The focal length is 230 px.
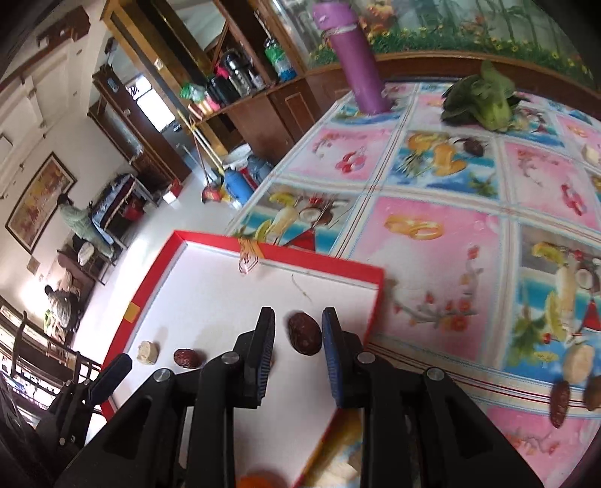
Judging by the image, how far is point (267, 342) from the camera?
9.3 centimetres

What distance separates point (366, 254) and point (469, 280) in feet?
0.294

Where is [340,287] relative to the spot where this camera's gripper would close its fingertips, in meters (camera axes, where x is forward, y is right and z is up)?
(0.045, 0.031, 0.010)

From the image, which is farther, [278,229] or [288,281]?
[278,229]

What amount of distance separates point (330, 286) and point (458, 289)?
100mm

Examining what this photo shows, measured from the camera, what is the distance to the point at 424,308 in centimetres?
14.2

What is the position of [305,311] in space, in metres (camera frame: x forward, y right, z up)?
(0.175, 0.006, -0.044)

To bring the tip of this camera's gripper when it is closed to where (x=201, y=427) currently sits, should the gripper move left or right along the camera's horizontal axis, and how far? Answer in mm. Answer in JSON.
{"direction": "left", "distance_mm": 26}

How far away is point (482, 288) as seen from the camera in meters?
0.126

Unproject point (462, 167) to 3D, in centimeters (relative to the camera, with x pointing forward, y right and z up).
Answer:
(19.2, 18.0, 9.4)

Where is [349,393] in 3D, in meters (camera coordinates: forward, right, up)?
(0.064, 0.017, -0.045)

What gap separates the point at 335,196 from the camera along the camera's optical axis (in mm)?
249

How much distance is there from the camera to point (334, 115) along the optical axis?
14.54 inches

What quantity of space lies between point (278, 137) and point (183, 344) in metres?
1.445

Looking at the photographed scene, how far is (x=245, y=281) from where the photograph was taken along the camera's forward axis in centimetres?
21.5

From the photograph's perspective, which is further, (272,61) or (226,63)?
(226,63)

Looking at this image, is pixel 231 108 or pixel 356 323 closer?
pixel 356 323

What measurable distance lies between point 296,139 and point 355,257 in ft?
4.522

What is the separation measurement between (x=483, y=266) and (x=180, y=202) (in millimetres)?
3080

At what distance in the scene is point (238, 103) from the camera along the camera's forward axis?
1.212 metres

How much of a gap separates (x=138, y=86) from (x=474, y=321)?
210.35 inches

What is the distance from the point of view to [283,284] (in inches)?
7.77

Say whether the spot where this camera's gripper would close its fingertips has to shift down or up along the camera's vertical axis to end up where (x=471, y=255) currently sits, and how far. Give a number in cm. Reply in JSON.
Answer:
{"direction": "up", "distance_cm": 3.5}

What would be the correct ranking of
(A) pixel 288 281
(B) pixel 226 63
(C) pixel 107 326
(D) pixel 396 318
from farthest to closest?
1. (C) pixel 107 326
2. (B) pixel 226 63
3. (A) pixel 288 281
4. (D) pixel 396 318

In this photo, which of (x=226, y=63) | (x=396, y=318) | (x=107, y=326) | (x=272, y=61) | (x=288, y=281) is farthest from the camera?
(x=107, y=326)

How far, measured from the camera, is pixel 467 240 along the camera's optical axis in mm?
151

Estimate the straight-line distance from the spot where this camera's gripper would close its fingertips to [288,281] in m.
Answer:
0.070
